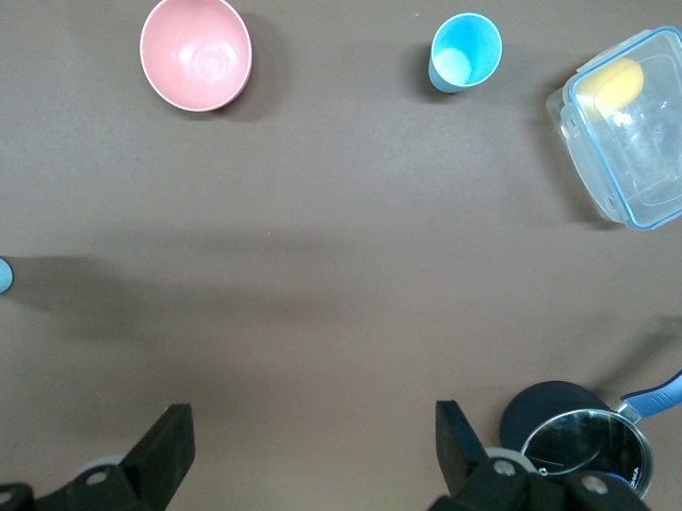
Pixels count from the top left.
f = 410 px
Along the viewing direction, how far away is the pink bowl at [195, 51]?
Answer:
About 51.9 cm.
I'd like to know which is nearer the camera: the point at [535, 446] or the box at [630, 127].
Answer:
It's the box at [630, 127].
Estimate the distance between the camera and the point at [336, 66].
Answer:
I'd say 52.9 cm.
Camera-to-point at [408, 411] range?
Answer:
Somewhere near 60.8 cm.
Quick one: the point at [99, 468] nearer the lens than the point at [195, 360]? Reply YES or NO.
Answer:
YES
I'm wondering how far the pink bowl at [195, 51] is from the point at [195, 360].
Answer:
42.4 cm or so.
